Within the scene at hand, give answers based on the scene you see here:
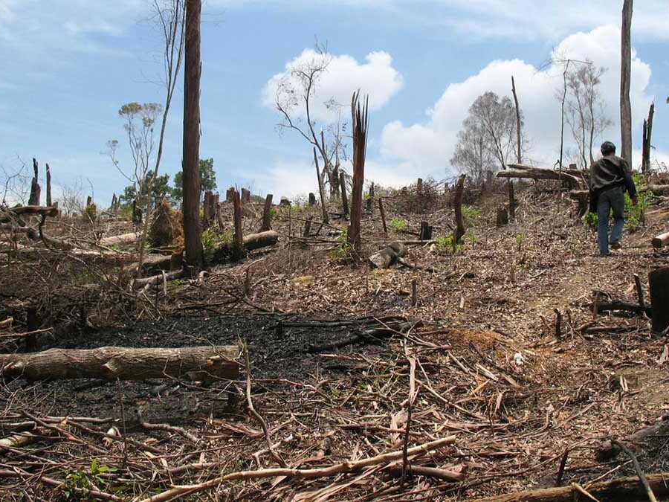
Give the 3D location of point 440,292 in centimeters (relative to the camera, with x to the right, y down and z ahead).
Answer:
(135, 53, 842)

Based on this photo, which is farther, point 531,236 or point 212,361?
point 531,236

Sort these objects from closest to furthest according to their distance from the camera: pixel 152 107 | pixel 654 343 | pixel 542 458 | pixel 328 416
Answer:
pixel 542 458, pixel 328 416, pixel 654 343, pixel 152 107

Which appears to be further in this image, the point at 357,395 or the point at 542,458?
the point at 357,395

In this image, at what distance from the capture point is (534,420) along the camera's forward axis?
15.8 ft

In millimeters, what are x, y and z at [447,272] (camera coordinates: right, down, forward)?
(1579, 303, 9272)

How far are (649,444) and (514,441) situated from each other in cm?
88

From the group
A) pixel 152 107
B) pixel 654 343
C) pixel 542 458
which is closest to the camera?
pixel 542 458

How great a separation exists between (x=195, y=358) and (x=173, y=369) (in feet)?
0.67

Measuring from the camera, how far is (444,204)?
16657 millimetres

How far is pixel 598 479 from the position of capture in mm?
3541

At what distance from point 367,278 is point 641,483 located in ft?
20.1

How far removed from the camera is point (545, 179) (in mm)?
14349

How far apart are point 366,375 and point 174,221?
8046mm

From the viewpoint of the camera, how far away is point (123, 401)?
5146 mm

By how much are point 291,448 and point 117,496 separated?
1.15 m

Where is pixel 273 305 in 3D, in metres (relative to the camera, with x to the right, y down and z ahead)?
(-0.79, 0.70, 8.55)

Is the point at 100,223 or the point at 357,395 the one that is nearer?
the point at 357,395

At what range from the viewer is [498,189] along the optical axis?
16259mm

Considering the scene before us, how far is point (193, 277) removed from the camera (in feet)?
35.3

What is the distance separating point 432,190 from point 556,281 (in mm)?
8819

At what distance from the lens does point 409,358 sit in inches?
229

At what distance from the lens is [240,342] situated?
5258mm
